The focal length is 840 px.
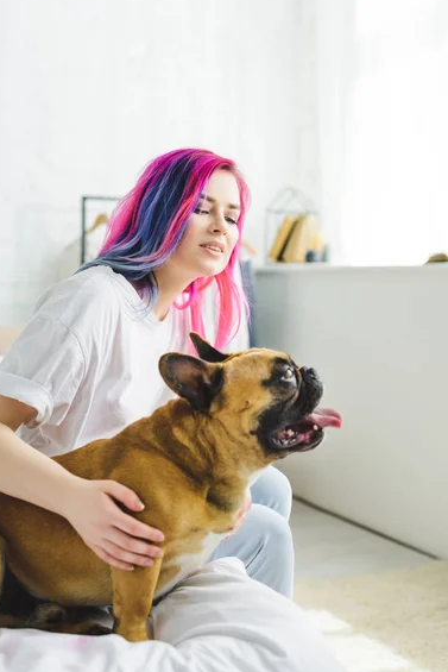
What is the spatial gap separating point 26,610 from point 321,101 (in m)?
2.93

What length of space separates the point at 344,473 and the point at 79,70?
2.00 m

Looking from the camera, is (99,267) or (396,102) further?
(396,102)

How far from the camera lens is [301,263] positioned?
11.8ft

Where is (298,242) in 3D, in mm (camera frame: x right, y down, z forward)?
(323, -405, 3619)

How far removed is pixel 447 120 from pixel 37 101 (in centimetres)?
166

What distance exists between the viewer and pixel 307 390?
1.10 m

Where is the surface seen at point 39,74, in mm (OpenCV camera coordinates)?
(-763, -1083, 3489)

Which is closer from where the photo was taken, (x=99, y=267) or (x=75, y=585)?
(x=75, y=585)

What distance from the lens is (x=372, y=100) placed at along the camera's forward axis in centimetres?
336

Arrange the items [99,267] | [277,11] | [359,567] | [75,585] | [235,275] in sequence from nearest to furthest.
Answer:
[75,585], [99,267], [235,275], [359,567], [277,11]

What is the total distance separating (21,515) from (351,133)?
2.68 m

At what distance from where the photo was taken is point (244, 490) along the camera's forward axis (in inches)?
44.2

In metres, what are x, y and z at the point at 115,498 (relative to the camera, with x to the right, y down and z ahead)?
(-0.14, 0.21, 1.07)

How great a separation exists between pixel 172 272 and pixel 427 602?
133 centimetres

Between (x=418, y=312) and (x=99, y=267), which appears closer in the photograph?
(x=99, y=267)

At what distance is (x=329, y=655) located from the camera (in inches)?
44.9

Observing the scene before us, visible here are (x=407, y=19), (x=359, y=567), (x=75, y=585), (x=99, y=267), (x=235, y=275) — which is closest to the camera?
(x=75, y=585)

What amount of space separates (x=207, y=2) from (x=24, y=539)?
10.6ft

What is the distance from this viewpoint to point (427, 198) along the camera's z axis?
308 centimetres

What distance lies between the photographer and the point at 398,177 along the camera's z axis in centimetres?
323

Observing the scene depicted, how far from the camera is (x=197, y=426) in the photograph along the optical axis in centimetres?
111

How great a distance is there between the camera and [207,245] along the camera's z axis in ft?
4.62
